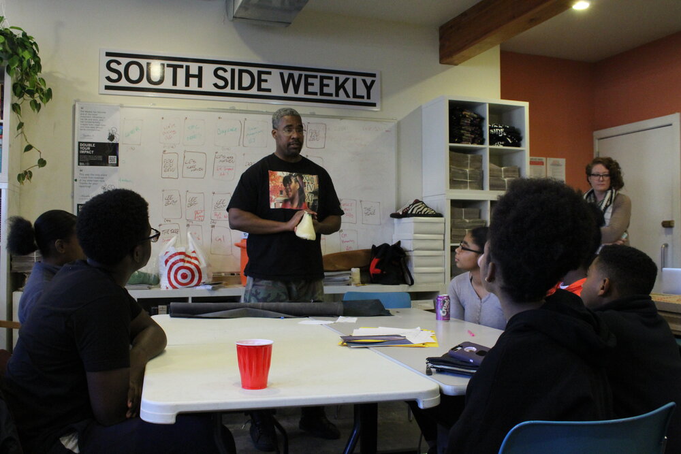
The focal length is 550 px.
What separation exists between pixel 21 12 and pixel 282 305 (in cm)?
301

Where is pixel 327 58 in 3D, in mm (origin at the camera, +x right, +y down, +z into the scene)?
(-108, -1374, 4512)

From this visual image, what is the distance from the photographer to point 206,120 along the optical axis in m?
4.18

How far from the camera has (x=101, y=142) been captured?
3.98 metres

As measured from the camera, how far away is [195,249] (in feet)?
12.6

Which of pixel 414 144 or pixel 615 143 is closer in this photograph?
pixel 414 144

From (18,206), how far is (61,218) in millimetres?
1788

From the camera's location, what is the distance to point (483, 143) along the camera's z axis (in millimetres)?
4477

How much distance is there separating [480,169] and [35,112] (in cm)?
331

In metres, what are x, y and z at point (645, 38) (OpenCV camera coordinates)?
(2.87, -1.78, 5.22)

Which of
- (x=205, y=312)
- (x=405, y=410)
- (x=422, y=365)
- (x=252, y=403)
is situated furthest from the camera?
(x=405, y=410)

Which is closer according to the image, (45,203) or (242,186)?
(242,186)

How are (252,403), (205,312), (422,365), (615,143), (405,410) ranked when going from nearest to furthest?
(252,403), (422,365), (205,312), (405,410), (615,143)

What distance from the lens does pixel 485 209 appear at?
14.7 feet

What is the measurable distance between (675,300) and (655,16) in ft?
10.1

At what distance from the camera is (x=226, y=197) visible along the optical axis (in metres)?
4.21

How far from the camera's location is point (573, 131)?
5832 mm

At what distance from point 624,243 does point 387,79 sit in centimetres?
226

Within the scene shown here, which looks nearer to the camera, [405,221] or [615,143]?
[405,221]

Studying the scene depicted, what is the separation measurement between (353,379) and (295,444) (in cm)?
159

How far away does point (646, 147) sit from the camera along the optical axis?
210 inches

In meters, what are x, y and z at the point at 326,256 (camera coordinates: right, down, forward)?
(-0.11, 0.23, 4.26)

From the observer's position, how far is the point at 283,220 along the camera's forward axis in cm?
286
